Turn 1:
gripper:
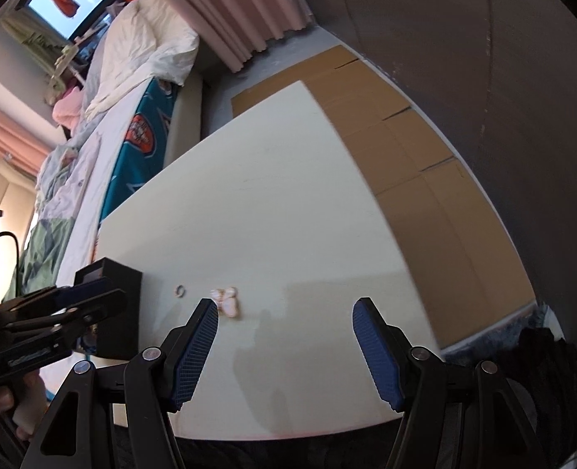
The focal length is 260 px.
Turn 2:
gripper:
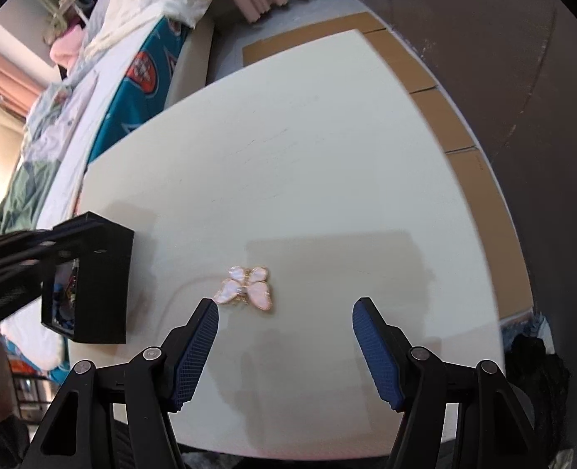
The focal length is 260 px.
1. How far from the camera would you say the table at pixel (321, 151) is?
Approximately 17.7 centimetres.
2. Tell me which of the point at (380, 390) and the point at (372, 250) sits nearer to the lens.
The point at (380, 390).
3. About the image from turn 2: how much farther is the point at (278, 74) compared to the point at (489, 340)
Approximately 12.0 centimetres.
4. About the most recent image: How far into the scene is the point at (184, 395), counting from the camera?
Approximately 6.6 centimetres.
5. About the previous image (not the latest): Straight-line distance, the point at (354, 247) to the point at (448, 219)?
Approximately 51.9 centimetres.
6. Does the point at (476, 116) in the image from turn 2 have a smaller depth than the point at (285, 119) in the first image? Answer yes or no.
No.
